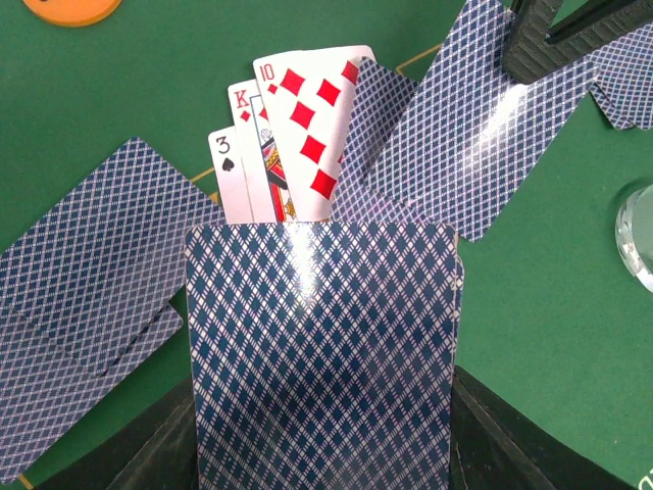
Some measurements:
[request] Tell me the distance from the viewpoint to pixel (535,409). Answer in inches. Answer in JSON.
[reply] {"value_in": 6.9}
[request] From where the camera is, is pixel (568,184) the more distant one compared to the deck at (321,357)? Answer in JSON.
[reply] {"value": true}
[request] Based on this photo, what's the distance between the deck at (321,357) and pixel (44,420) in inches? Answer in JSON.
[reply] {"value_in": 5.3}
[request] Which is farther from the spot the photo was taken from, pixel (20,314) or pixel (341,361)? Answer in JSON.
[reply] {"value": "pixel (20,314)"}
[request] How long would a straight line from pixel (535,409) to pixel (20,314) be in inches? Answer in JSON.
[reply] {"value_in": 8.7}
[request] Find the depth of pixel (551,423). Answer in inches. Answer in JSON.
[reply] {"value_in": 6.8}
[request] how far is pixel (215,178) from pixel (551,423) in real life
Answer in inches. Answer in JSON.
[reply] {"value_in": 7.3}
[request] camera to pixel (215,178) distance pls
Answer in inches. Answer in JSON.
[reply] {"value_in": 7.2}
